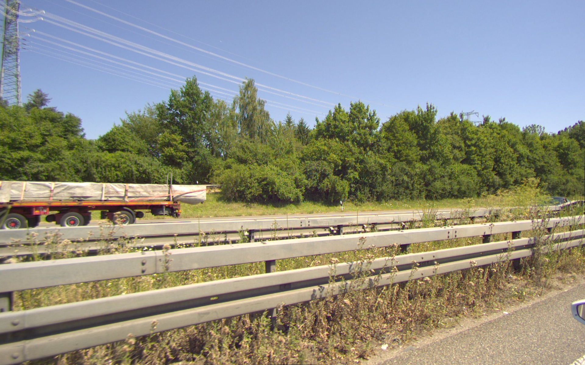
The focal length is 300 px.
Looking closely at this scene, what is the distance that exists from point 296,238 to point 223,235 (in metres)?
1.29

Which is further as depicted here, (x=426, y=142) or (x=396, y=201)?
(x=426, y=142)

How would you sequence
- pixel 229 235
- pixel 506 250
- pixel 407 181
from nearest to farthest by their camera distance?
pixel 506 250 < pixel 229 235 < pixel 407 181

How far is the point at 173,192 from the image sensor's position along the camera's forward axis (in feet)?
48.3

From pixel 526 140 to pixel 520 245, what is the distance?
67.8 meters

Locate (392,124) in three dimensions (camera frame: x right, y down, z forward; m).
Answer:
(13.45, -7.94, 41.16)

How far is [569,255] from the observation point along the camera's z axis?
5.66 m

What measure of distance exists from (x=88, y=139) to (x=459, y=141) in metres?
53.2

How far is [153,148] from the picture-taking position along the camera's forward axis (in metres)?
49.1

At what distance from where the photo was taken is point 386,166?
3590 cm

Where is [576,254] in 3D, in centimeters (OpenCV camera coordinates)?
(607, 144, 646)

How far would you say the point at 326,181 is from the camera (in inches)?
1225

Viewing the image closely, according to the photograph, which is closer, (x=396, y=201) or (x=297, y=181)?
(x=297, y=181)

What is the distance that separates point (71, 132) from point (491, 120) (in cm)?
7495

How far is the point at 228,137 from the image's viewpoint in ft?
159

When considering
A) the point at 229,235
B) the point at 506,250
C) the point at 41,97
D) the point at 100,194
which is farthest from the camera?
the point at 41,97

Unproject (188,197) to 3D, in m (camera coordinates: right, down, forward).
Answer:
(-5.34, 0.62, 15.12)

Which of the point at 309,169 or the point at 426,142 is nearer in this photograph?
the point at 309,169

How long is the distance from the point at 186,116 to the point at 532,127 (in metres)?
84.3

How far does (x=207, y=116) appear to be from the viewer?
163ft

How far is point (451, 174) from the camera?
43.0 m

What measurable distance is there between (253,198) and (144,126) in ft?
82.7

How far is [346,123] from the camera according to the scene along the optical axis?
1521 inches
